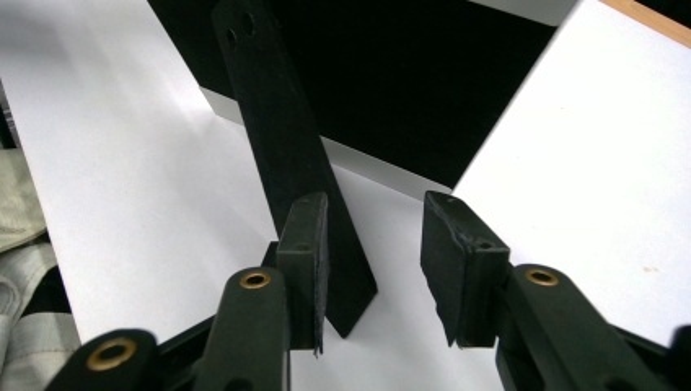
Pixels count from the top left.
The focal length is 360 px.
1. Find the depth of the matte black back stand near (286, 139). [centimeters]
12.8 centimeters from the camera.
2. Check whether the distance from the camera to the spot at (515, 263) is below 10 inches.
Yes.
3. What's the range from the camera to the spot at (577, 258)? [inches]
About 7.6 inches.
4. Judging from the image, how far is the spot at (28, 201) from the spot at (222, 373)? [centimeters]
Approximately 30.0 centimeters.
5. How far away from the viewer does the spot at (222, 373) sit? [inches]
About 1.8 inches from the camera.
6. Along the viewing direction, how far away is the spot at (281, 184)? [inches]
I'd estimate 5.3 inches.
